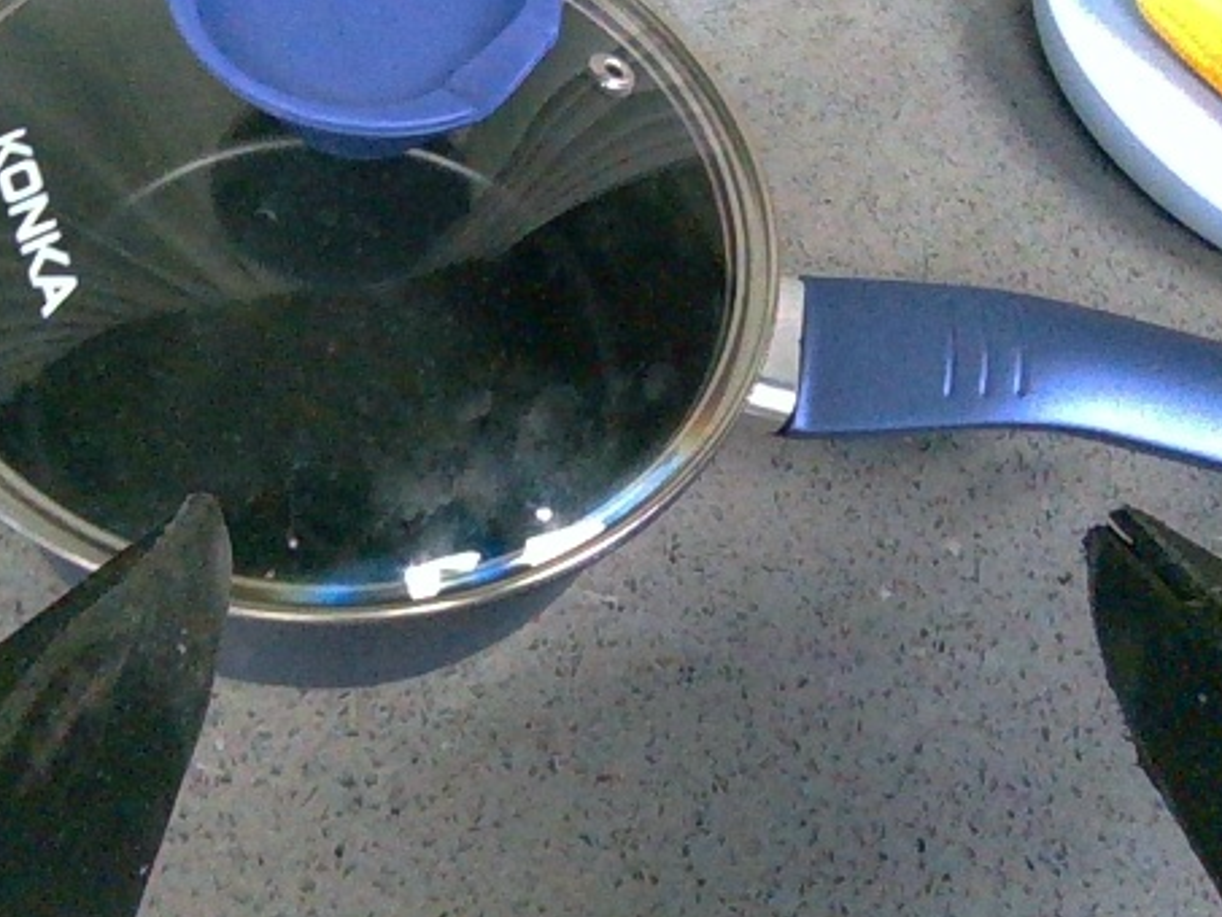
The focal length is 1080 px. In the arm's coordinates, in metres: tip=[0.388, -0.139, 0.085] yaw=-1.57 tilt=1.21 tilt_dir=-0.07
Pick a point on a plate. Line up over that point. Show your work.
Plate: pixel (1107, 84)
Going straight down, the gripper lands at: (425, 880)
Offset right in the picture ≈ 0.226 m
Offset up in the picture ≈ 0.271 m
Picture right, in the arm's axes = (cos(yaw), sin(yaw)) = (cos(-1.57), sin(-1.57)) = (0.001, -1.000)
Picture up, in the arm's axes = (-sin(yaw), cos(yaw)) = (1.000, 0.001)
Move = offset right · picture right + offset up · picture up = 0.226 · (0.001, -1.000) + 0.271 · (1.000, 0.001) = (0.271, -0.226) m
Target = tip + move = (0.388, -0.139) + (0.271, -0.226) = (0.659, -0.365) m
Distance to move = √(0.271² + (-0.226)²) = 0.353 m
Already lined up (within 0.02 m)? 0.353 ≥ 0.02, so no
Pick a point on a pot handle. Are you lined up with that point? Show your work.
Pot handle: pixel (896, 354)
Going straight down, the gripper lands at: (425, 880)
Offset right in the picture ≈ 0.079 m
Offset up in the picture ≈ 0.087 m
Picture right, in the arm's axes = (cos(yaw), sin(yaw)) = (cos(-1.57), sin(-1.57)) = (0.001, -1.000)
Picture up, in the arm's axes = (-sin(yaw), cos(yaw)) = (1.000, 0.001)
Move = offset right · picture right + offset up · picture up = 0.079 · (0.001, -1.000) + 0.087 · (1.000, 0.001) = (0.087, -0.079) m
Target = tip + move = (0.388, -0.139) + (0.087, -0.079) = (0.475, -0.218) m
Distance to move = √(0.087² + (-0.079)²) = 0.118 m
Lined up (within 0.02 m)? 0.118 ≥ 0.02, so no
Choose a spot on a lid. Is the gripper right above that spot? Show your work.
Lid: pixel (71, 314)
Going straight down, the gripper lands at: (425, 880)
Offset right in the picture ≈ -0.078 m
Offset up in the picture ≈ 0.068 m
Picture right, in the arm's axes = (cos(yaw), sin(yaw)) = (cos(-1.57), sin(-1.57)) = (0.001, -1.000)
Picture up, in the arm's axes = (-sin(yaw), cos(yaw)) = (1.000, 0.001)
Move = offset right · picture right + offset up · picture up = -0.078 · (0.001, -1.000) + 0.068 · (1.000, 0.001) = (0.068, 0.078) m
Target = tip + move = (0.388, -0.139) + (0.068, 0.078) = (0.456, -0.061) m
Distance to move = √(0.068² + 0.078²) = 0.103 m
Lined up (within 0.02 m)? 0.103 ≥ 0.02, so no
